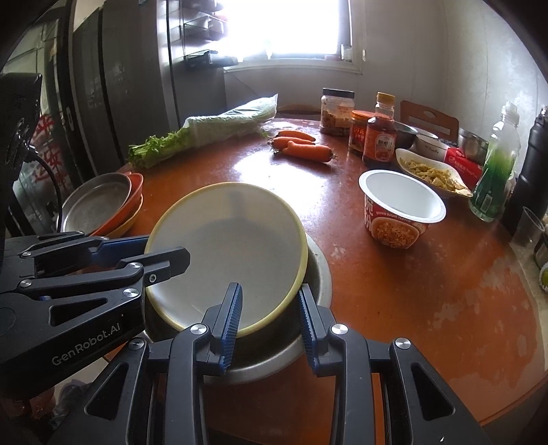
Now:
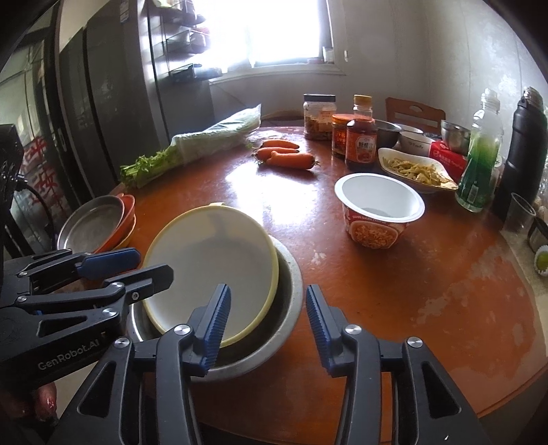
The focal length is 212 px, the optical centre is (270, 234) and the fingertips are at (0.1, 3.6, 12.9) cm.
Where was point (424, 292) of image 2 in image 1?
[440, 297]
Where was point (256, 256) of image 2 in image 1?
[278, 245]
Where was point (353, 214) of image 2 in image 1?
[377, 210]
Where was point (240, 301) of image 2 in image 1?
[256, 295]
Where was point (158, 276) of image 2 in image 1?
[174, 259]
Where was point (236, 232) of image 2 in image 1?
[256, 215]
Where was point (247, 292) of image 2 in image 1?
[265, 284]
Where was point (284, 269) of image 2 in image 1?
[310, 261]
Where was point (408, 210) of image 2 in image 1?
[430, 212]
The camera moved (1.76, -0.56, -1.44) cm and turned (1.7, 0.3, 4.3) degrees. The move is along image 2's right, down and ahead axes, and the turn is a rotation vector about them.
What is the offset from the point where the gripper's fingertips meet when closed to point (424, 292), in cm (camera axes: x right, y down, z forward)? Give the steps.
Same point in image 1: (440, 297)
Lens distortion: too large to triangulate
Depth by eye ~ 17.0 cm
Right of the camera ~ 15.9 cm
Down from the camera ~ 6.0 cm
From the fingertips = (right, down, depth) - fingertips = (15.9, 6.0, 17.0) - (0.1, 3.6, 12.9) = (15.8, 2.4, 4.1) cm
Between the fingers? no
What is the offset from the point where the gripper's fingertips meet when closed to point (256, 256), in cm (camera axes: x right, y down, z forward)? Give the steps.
Same point in image 1: (278, 245)
Lens distortion: small
Corrected for the turn = (278, 245) rotated by (-1.7, -0.3, -4.3) degrees = (278, 251)
Parallax in x = 278 - 256 = 22 px
Pixels from centre = 278 - 270 = 8 px
Depth = (focal length * move right - pixels from centre * move ahead) / parallax = (212 * 1.76 - 8 * (-1.44)) / 22 = (373.12 - (-11.52)) / 22 = 384.64 / 22 = 17.5 cm
Right of the camera = (x - centre x) * depth / focal length = (256 - 270) * 17.5 / 212 = -1.2 cm
Down from the camera = (y - centre y) * depth / focal length = (256 - 234) * 17.5 / 212 = 1.8 cm
From the fingertips = (right, down, depth) - fingertips = (-1.2, 1.8, 17.5) - (0.1, 3.6, 12.9) = (-1.3, -1.8, 4.6) cm
Between the fingers? no
